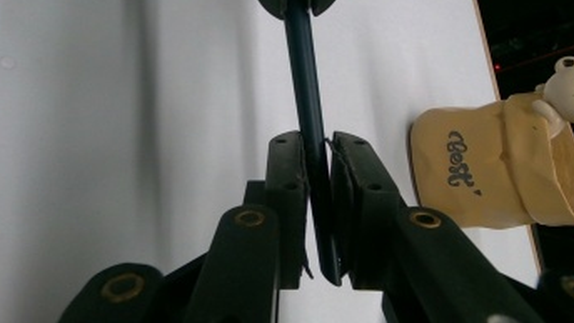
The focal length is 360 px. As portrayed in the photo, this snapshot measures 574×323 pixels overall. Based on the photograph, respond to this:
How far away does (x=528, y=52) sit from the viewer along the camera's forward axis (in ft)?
5.662

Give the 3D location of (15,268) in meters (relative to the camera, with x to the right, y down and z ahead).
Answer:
(-0.068, 0.027, 0.091)

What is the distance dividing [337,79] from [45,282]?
16.1 centimetres

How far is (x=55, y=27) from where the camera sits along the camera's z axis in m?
0.108

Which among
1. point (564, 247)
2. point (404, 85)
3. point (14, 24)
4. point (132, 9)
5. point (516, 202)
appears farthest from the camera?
point (564, 247)

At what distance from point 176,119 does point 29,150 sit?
0.150 feet

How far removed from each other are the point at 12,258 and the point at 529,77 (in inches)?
80.30

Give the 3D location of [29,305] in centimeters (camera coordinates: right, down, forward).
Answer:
(-6.5, 3.7, 9.2)

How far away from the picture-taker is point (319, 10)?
0.103 m

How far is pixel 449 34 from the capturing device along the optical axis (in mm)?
344

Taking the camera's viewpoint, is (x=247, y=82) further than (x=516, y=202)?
No

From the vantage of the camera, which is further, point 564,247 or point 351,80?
point 564,247

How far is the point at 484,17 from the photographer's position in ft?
4.460

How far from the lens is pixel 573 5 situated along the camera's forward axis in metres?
0.953

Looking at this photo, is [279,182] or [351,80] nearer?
[279,182]

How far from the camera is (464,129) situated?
20.9cm

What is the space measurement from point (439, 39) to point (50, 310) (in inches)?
13.29

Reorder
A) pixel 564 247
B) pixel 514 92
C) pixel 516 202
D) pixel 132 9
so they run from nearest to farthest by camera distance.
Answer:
1. pixel 132 9
2. pixel 516 202
3. pixel 564 247
4. pixel 514 92

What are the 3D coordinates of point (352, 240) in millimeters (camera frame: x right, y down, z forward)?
(14, 17, 78)

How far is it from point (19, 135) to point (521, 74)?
2.065 m

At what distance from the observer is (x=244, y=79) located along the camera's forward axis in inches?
6.12

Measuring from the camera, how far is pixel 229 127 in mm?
145

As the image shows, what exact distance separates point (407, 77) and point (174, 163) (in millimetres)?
197
